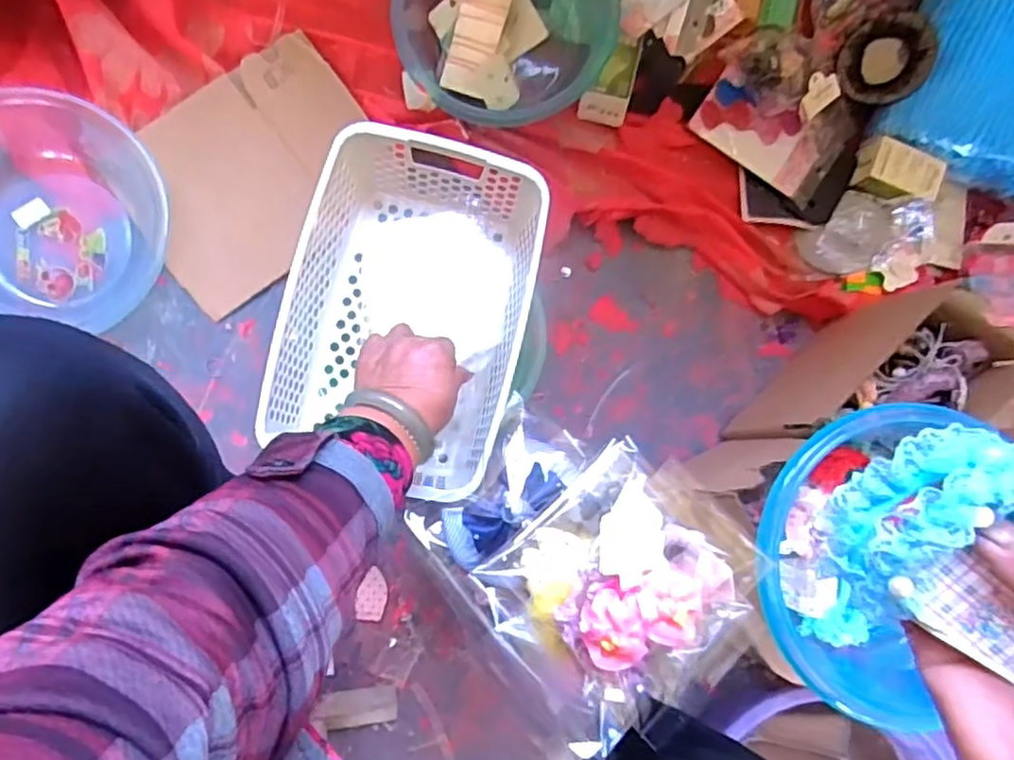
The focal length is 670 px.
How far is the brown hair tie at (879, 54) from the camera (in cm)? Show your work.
Edge pixels: (835, 59), (934, 59)
Actual span ≈ 10.7 cm
Apparent span = 934 − 835 = 99 px
Depth = focal length × actual span ÷ apparent span = 670 × 10.7 ÷ 99 = 72.4 cm
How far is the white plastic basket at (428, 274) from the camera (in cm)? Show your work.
Edge pixels: (497, 153), (413, 498)
Actual span ≈ 32.1 cm
Apparent span = √((497 − 413)² + (498 − 153)²) = 355 px
Depth = focal length × actual span ÷ apparent span = 670 × 32.1 ÷ 355 = 60.6 cm
